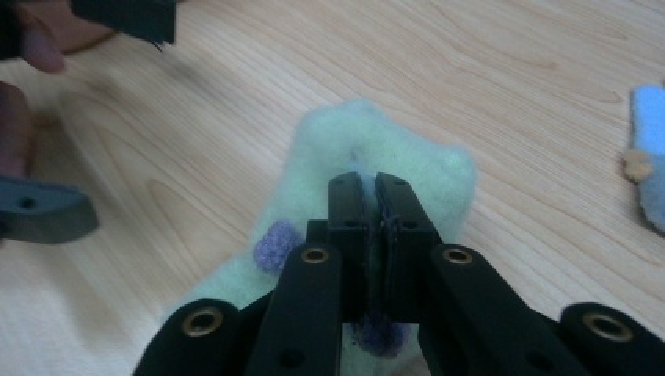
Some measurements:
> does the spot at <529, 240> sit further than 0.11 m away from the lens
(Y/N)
Y
